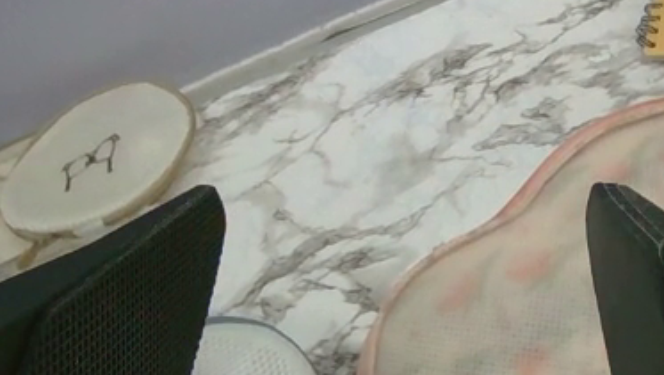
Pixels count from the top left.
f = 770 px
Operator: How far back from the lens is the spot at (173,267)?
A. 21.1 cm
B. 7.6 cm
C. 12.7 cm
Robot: C
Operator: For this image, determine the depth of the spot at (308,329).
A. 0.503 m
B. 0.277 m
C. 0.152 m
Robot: A
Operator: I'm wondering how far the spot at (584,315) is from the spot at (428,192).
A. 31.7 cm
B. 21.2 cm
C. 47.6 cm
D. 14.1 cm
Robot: D
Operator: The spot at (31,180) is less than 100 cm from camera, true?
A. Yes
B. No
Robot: A
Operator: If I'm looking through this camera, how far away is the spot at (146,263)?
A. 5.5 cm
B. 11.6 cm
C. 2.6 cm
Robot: B
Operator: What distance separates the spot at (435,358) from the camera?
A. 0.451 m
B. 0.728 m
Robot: A
